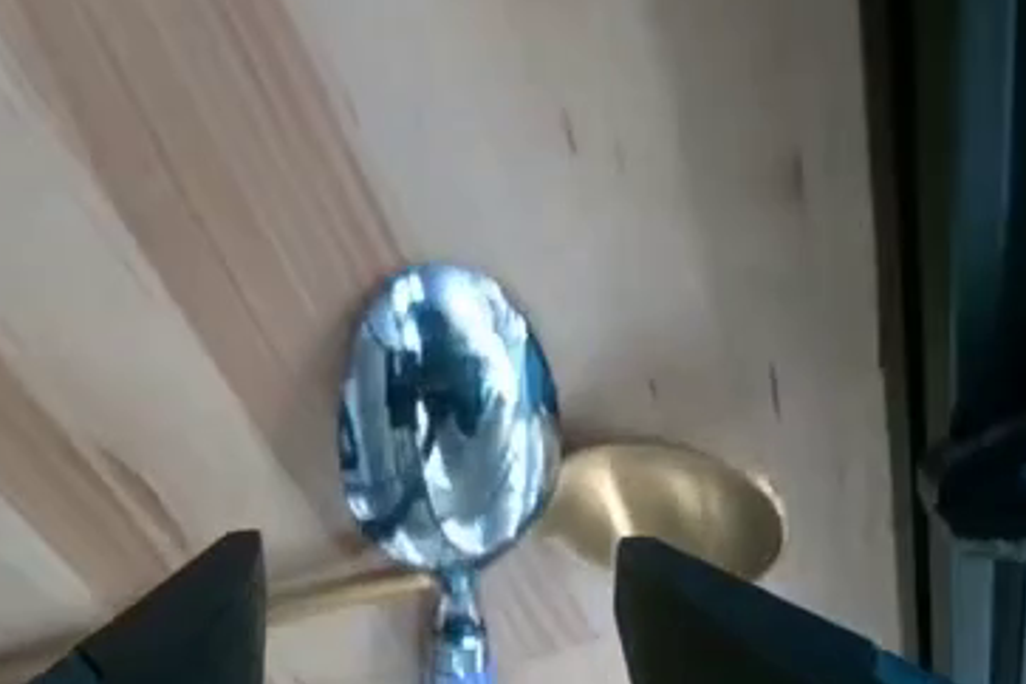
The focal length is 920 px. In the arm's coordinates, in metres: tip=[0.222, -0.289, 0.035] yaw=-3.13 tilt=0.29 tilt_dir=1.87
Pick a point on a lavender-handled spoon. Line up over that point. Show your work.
Lavender-handled spoon: pixel (445, 456)
Where the gripper would land: (430, 391)
Gap right in the picture ≈ 0.003 m
Gap up in the picture ≈ -0.012 m
Picture right, in the arm's axes = (cos(yaw), sin(yaw)) = (cos(-3.13), sin(-3.13)) = (-1.000, -0.012)
Picture up, in the arm's axes = (-sin(yaw), cos(yaw)) = (0.012, -1.000)
Move = gap right × picture right + gap up × picture up = 0.003 × (-1.000, -0.012) + (-0.012) × (0.012, -1.000) = (-0.003, 0.012) m
Goal = tip + move = (0.222, -0.289) + (-0.003, 0.012) = (0.219, -0.277) m
Distance to move = √((-0.003)² + 0.012²) = 0.012 m
Lined up to begin with (within 0.02 m)? 0.012 < 0.02, so yes
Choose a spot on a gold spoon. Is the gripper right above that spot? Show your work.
Gold spoon: pixel (671, 504)
Where the gripper would land: (430, 391)
Gap right in the picture ≈ 0.043 m
Gap up in the picture ≈ -0.026 m
Picture right, in the arm's axes = (cos(yaw), sin(yaw)) = (cos(-3.13), sin(-3.13)) = (-1.000, -0.012)
Picture up, in the arm's axes = (-sin(yaw), cos(yaw)) = (0.012, -1.000)
Move = gap right × picture right + gap up × picture up = 0.043 × (-1.000, -0.012) + (-0.026) × (0.012, -1.000) = (-0.043, 0.025) m
Goal = tip + move = (0.222, -0.289) + (-0.043, 0.025) = (0.179, -0.264) m
Distance to move = √((-0.043)² + 0.025²) = 0.050 m
Lined up (within 0.02 m)? 0.050 ≥ 0.02, so no
